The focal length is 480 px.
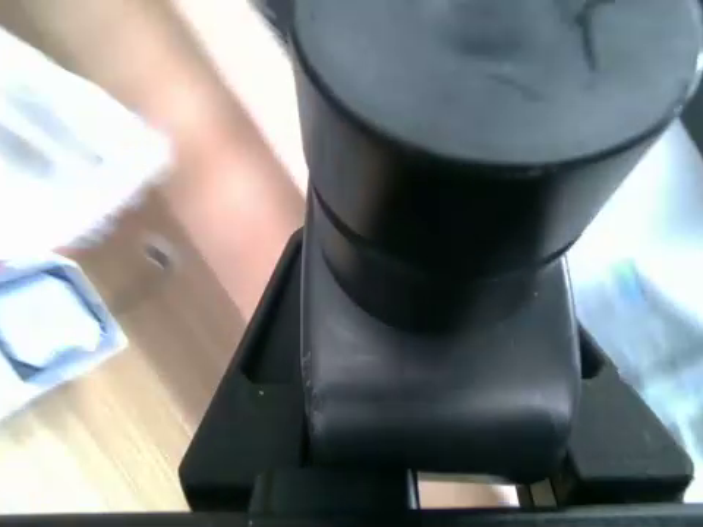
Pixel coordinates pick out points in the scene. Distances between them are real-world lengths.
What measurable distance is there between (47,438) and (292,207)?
0.398m

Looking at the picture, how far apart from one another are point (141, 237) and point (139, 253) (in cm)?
3.0

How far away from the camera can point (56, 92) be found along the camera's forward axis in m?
0.500

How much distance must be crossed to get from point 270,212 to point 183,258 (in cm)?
14.1

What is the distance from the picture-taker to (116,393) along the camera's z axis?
18.70 inches

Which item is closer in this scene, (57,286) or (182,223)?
(57,286)

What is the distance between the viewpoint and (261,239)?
70.2 cm

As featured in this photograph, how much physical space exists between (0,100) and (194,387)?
373mm

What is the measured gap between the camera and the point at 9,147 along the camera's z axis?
511 millimetres

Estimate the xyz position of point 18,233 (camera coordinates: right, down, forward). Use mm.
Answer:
(-268, -24, 385)

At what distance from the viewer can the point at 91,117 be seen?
20.62 inches

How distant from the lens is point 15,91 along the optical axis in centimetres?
49.2

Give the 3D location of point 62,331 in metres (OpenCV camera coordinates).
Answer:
(-0.231, 0.054, 0.383)

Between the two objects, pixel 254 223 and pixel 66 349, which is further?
pixel 254 223

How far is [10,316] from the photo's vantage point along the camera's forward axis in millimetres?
355

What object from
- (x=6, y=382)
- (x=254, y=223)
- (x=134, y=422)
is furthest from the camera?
(x=254, y=223)

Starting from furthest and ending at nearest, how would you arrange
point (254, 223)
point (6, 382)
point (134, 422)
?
point (254, 223)
point (134, 422)
point (6, 382)

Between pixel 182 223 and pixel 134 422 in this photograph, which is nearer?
pixel 134 422

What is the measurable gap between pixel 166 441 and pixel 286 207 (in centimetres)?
33.8

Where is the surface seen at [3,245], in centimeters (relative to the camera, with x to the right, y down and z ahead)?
(-27.5, -1.5, 37.9)

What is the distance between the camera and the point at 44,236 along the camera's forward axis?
0.408 metres

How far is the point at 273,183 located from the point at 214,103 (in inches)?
5.55

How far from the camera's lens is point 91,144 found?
544 mm
